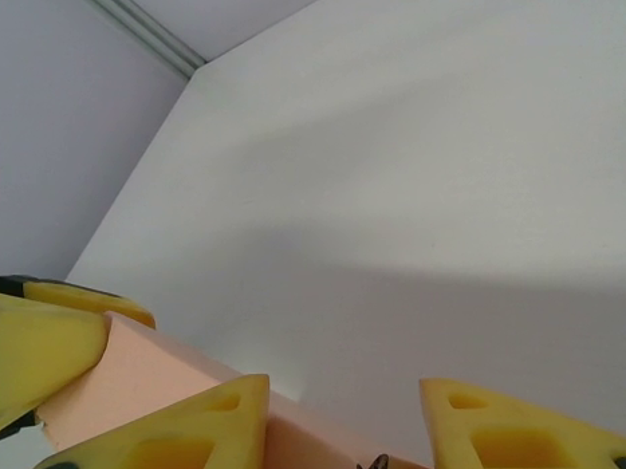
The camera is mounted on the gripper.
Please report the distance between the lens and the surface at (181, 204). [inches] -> 19.5 in
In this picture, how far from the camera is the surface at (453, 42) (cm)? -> 31.7 cm
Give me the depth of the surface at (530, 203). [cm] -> 21.0 cm
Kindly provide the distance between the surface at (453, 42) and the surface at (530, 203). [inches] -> 6.0 in
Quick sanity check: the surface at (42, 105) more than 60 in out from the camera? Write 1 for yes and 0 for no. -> 0
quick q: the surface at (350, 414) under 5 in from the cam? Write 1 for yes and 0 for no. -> 0
